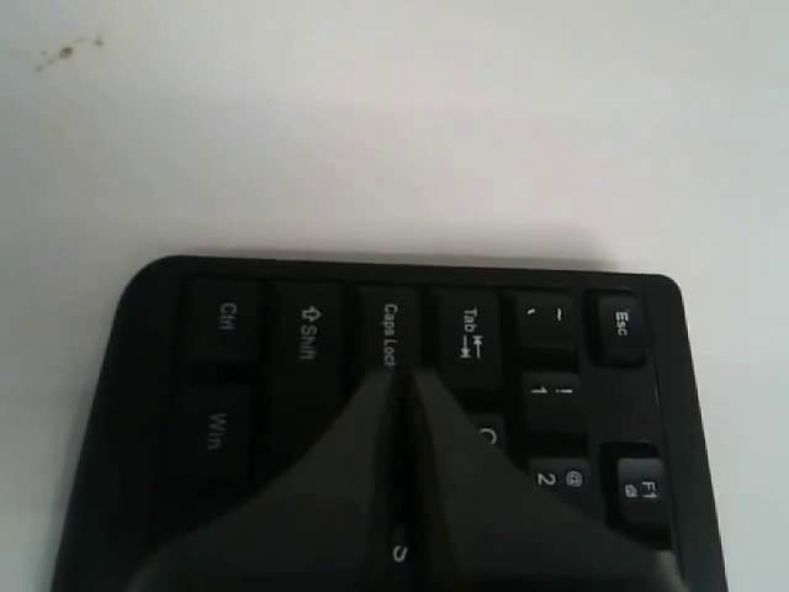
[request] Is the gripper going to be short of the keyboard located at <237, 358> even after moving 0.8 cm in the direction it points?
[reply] yes
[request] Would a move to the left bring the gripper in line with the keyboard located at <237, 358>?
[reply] yes
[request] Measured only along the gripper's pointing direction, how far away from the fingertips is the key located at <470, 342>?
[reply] approx. 1.0 in
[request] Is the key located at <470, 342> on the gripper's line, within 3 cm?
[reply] yes
